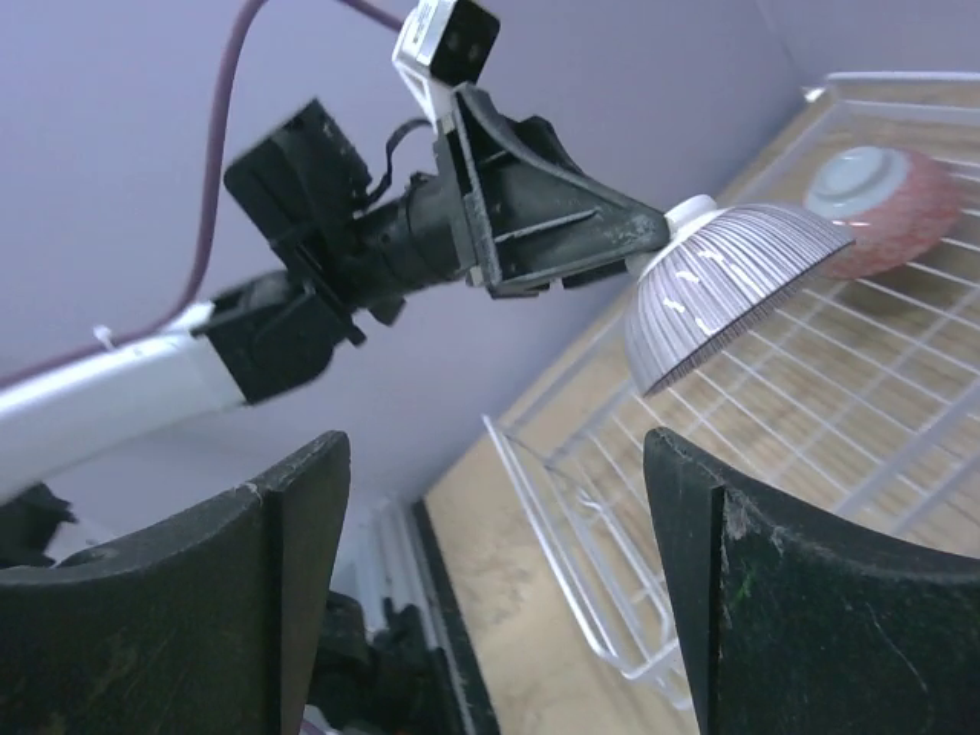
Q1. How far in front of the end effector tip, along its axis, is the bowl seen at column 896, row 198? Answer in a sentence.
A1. The along-axis distance from the fingertips to the bowl seen at column 896, row 198 works out to 11.1 inches.

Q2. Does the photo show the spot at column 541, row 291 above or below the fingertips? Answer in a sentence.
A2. In the photo, the spot at column 541, row 291 is above the fingertips.

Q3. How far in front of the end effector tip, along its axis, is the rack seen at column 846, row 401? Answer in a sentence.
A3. The along-axis distance from the fingertips to the rack works out to 7.4 inches.

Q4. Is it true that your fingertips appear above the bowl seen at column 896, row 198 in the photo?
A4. No.

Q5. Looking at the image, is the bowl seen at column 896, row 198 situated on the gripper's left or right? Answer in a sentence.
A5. Horizontally, the bowl seen at column 896, row 198 is offset from the gripper to the right.

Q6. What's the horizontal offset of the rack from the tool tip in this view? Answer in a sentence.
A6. With respect to the gripper tips, the lateral displacement of the rack is 10.4 inches right.

